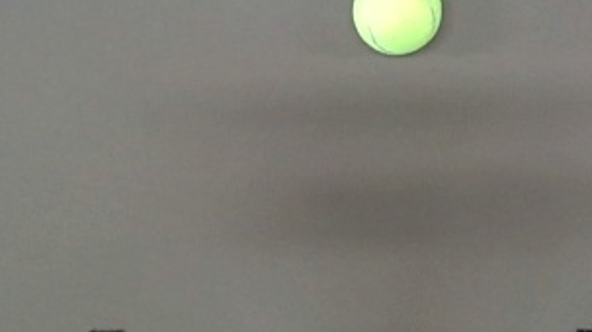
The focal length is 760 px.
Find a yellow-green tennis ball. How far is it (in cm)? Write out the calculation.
Position in the image: (397, 10)
Edge pixels: (352, 10), (442, 10)
Size in pixels = 442 - 352 = 90 px
True size ≈ 6.7 cm
Distance from the camera = focal length * true size / size in pixels = 760 * 6.7 / 90 = 56.6 cm
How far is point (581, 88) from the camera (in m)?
0.604
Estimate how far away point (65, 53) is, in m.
0.624
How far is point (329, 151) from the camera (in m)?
0.628
